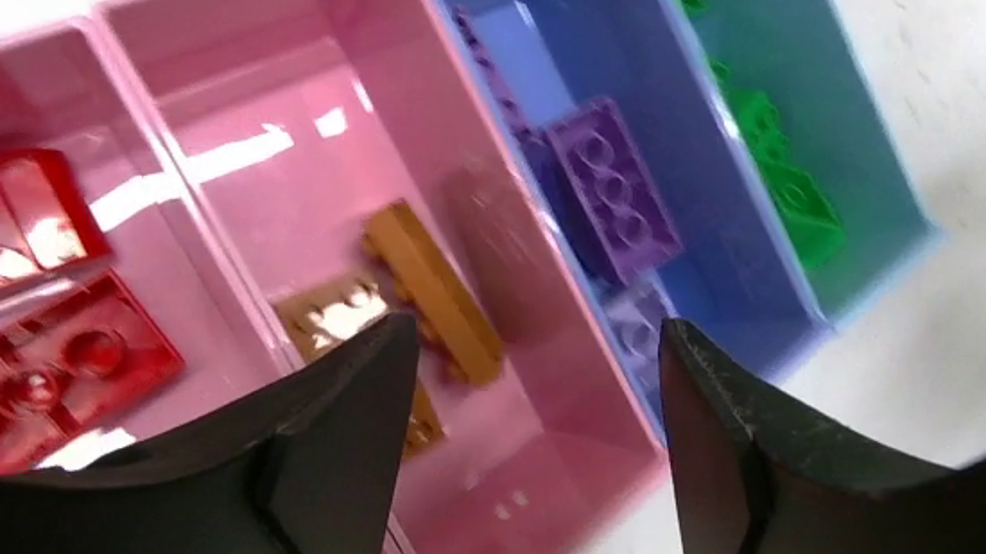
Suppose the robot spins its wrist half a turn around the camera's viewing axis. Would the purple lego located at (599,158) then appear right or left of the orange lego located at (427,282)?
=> Left.
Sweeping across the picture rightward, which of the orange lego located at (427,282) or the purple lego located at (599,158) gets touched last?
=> The purple lego.
